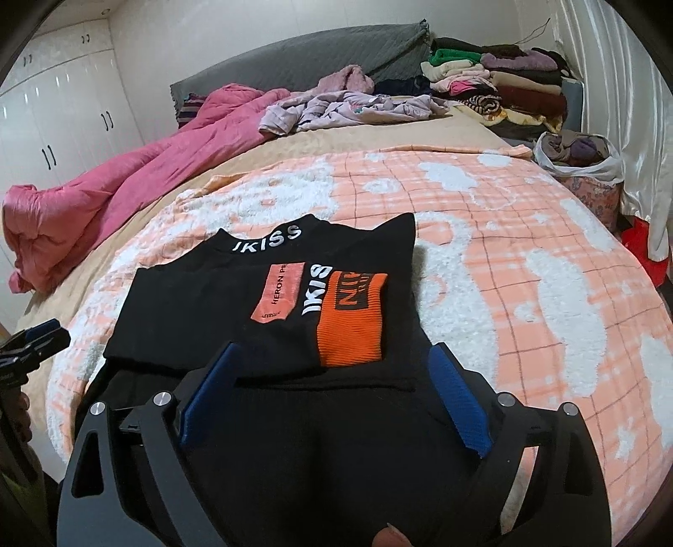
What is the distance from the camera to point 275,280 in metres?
0.26

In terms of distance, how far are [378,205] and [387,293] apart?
0.19 m

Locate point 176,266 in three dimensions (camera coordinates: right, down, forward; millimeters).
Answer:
(-230, -14, 323)

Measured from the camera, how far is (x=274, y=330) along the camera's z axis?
8.31 inches

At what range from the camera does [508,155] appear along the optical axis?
1.486 feet

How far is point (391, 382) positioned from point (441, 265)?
5.46 inches

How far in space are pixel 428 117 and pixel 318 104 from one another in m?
0.43

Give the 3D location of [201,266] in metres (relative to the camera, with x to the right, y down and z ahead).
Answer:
(-0.179, -0.013, 0.313)

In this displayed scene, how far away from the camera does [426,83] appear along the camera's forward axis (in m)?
1.29

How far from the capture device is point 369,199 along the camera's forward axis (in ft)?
1.23

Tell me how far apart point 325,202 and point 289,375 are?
28.2 cm

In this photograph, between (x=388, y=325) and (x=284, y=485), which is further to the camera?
(x=388, y=325)

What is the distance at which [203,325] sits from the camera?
227 mm

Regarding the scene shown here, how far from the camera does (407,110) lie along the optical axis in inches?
29.13

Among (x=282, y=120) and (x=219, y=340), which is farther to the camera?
(x=282, y=120)

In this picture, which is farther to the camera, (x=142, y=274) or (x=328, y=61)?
(x=328, y=61)

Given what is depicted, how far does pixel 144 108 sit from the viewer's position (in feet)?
5.54

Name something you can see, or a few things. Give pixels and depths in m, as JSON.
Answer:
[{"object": "crumpled pink quilt", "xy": [126, 177], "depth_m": 0.718}]
